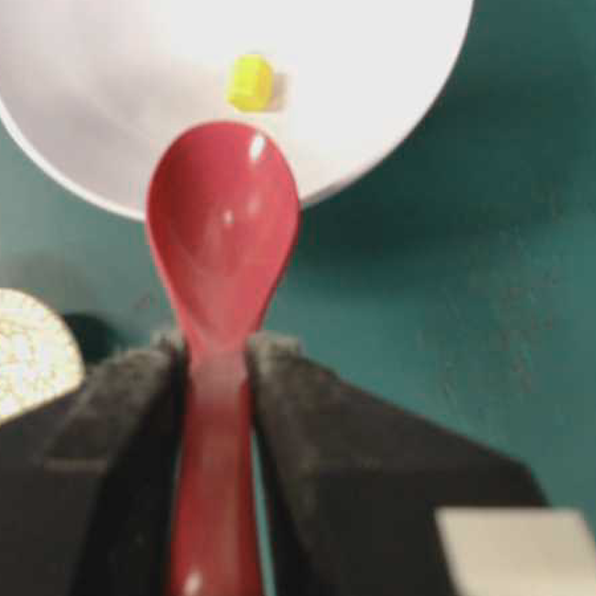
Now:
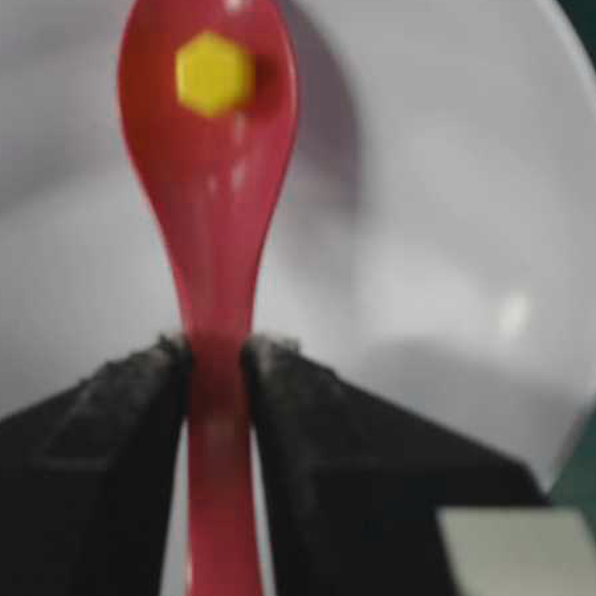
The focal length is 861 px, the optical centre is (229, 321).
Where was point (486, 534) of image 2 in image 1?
on the gripper
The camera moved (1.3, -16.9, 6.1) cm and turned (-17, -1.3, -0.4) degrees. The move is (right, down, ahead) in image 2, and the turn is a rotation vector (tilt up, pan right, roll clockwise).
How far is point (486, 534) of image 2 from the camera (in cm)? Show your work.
Match in image 1: it moves with the camera, so can't triangulate
Depth ~ 7.5 cm
